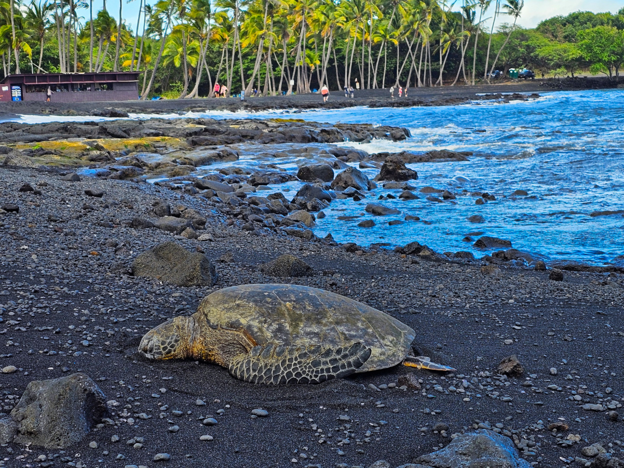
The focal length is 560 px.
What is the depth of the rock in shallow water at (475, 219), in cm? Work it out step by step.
Endpoints: (466, 218), (484, 218)
True span ~ 34.6 cm
Span in the image = 484 - 466 = 18 px
Distance = focal length * true span / span in the image = 560 * 34.6 / 18 = 1076.4 cm
